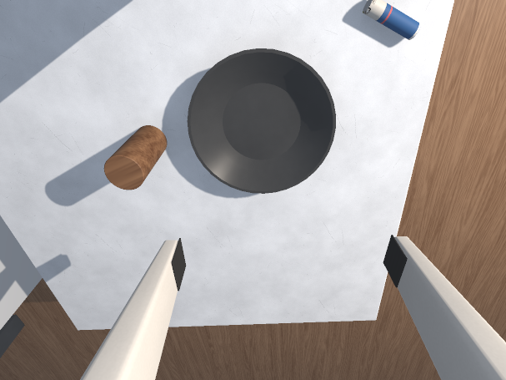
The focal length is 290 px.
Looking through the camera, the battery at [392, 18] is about 250 mm away.
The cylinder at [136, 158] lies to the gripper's left.
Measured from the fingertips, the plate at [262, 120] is 203 mm away.
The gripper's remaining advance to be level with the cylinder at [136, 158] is 136 mm.
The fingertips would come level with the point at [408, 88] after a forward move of 204 mm.
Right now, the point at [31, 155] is 347 mm from the gripper tips.
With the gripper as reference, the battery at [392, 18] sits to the right.
